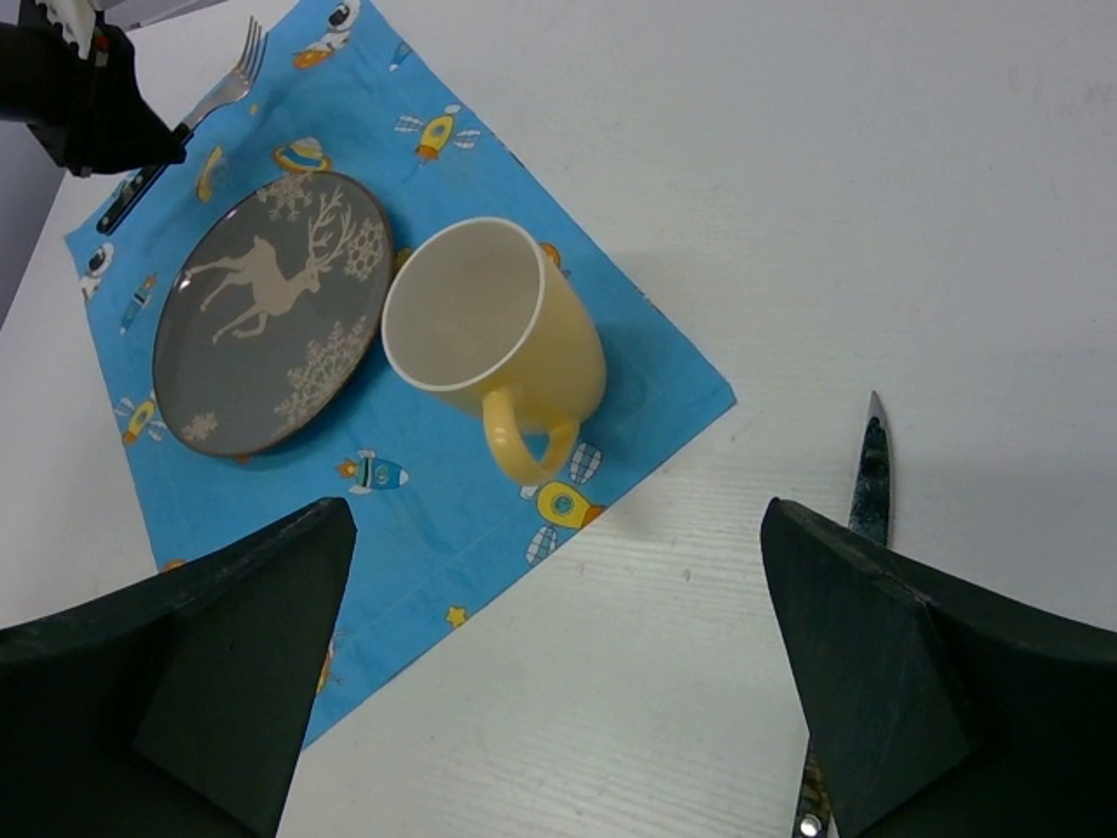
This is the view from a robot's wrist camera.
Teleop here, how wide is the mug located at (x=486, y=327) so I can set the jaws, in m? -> 0.071 metres
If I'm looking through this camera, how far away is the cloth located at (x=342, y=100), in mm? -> 530 millimetres
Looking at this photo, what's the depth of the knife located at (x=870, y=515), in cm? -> 28.5 centimetres
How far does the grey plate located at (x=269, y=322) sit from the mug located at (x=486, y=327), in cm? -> 22.2 centimetres
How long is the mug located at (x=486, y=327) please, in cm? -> 11.2 centimetres
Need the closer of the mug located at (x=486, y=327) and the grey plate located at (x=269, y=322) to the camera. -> the mug
